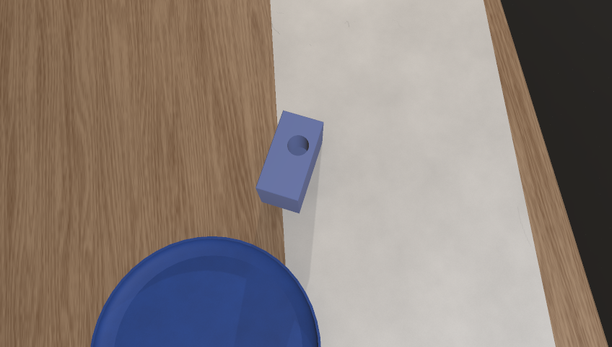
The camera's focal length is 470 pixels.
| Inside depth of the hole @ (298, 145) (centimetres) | 3.1 cm |
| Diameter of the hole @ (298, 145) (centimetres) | 1.9 cm |
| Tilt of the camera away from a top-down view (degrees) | 16 deg |
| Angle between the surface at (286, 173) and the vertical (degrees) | 90 deg |
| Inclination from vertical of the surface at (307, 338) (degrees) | 68 deg |
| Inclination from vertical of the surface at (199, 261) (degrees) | 90 deg |
